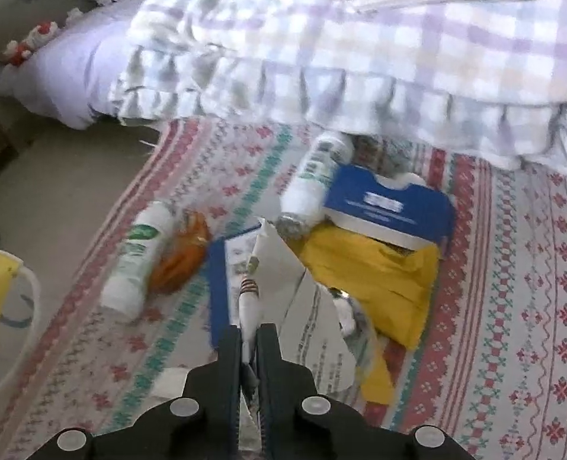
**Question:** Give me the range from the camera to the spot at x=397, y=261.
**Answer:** 252 mm.

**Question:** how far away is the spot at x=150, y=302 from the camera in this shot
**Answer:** 283 mm.

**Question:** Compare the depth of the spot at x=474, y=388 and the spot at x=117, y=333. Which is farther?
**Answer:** The spot at x=117, y=333.

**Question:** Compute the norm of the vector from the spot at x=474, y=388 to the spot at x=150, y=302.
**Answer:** 251 mm.

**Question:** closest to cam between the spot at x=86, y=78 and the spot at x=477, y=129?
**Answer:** The spot at x=477, y=129.

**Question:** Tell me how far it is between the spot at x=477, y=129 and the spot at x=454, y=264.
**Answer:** 111 mm.

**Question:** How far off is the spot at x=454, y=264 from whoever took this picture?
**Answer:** 249 mm.

